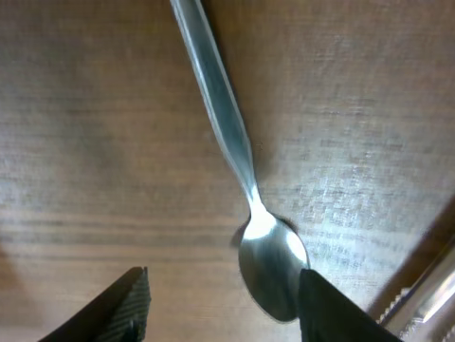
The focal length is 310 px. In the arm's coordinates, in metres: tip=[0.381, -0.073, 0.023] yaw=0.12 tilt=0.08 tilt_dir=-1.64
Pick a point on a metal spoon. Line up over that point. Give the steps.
Metal spoon: at (250, 223)
Spot straight below the gripper: (221, 219)
Offset right in the picture: about 0.012 m
Offset up in the picture: about -0.001 m
Picture right, in the arm's axes = (cos(yaw), sin(yaw)) = (cos(0.12), sin(0.12)) = (0.993, 0.120)
Picture up, in the arm's axes = (-sin(yaw), cos(yaw)) = (-0.120, 0.993)
Move = offset right * picture right + offset up * picture up = 0.012 * (0.993, 0.120) + (-0.001) * (-0.120, 0.993) = (0.012, 0.000) m
Target = tip + move = (0.381, -0.073) + (0.012, 0.000) = (0.393, -0.073) m
Distance to move = sqrt(0.012^2 + 0.000^2) = 0.012 m
Lined up before moving (within 0.02 m)? 0.012 < 0.02, so yes
